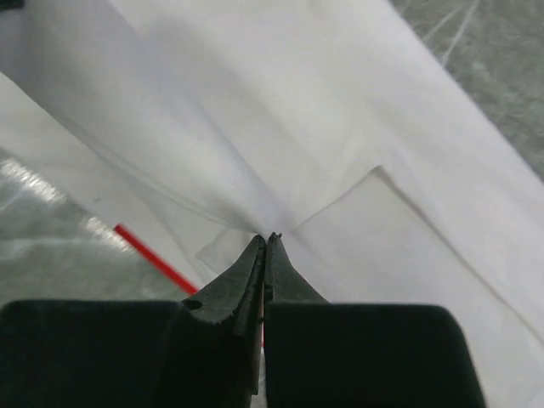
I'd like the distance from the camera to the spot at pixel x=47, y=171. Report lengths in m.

0.223 m

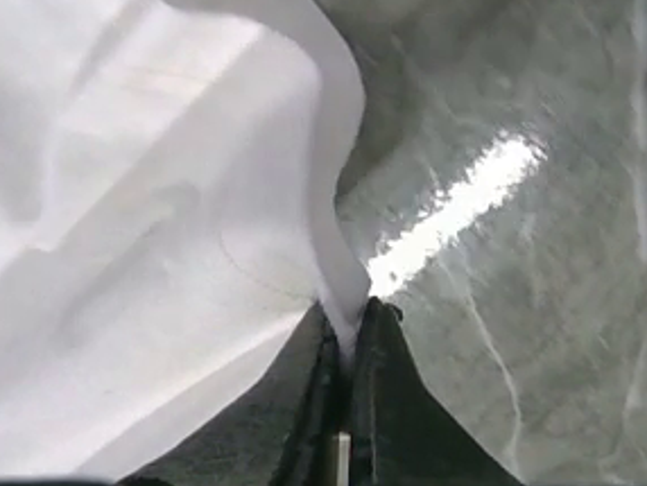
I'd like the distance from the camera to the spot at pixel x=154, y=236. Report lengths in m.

0.236 m

